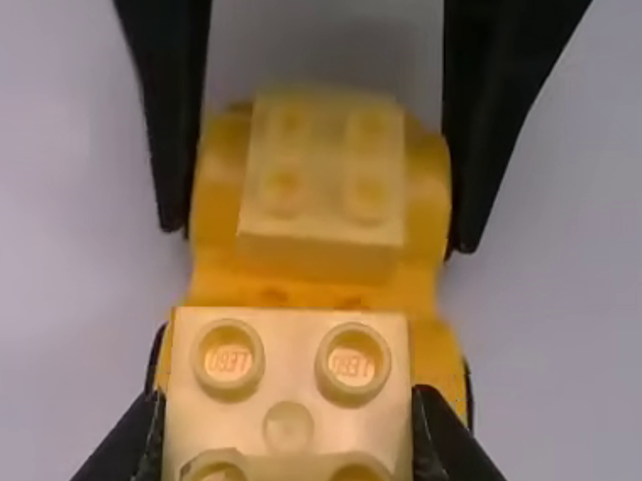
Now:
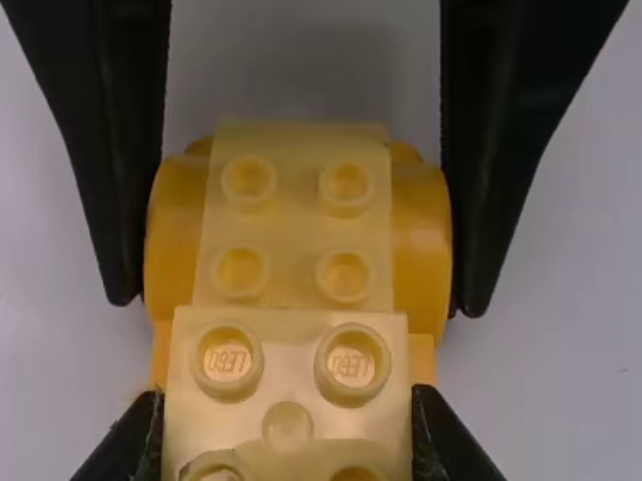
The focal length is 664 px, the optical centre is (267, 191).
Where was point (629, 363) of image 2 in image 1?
[624, 318]
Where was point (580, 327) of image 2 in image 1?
[582, 287]
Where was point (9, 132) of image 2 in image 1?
[88, 105]
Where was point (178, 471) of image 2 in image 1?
moved
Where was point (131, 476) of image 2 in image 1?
on the gripper
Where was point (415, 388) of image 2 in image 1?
on the gripper
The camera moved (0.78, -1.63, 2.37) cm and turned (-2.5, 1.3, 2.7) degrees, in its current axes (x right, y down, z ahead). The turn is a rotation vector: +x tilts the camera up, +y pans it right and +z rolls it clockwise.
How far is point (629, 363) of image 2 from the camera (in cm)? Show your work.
Same point in image 1: (624, 318)
Lens distortion: small
Corrected for the turn = (624, 318) rotated by (2.5, -1.3, -2.7) degrees = (607, 271)
Disparity in y = 271 − 363 = -92 px
Pixels from centre = 271 − 191 = 80 px
Depth = (focal length × move down − pixels from centre × move ahead) / disparity = (664 × (-1.63) − 80 × 2.37) / (-92) = (-1082.32 − 189.6) / (-92) = -1271.92 / (-92) = 13.8 cm
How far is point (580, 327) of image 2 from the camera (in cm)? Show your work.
Same point in image 1: (582, 287)
Lens distortion: small
Corrected for the turn = (582, 287) rotated by (2.5, -1.3, -2.7) degrees = (566, 242)
Disparity in y = 242 − 327 = -85 px
Pixels from centre = 242 − 191 = 51 px
Depth = (focal length × move down − pixels from centre × move ahead) / disparity = (664 × (-1.63) − 51 × 2.37) / (-85) = (-1082.32 − 120.87) / (-85) = -1203.19 / (-85) = 14.2 cm
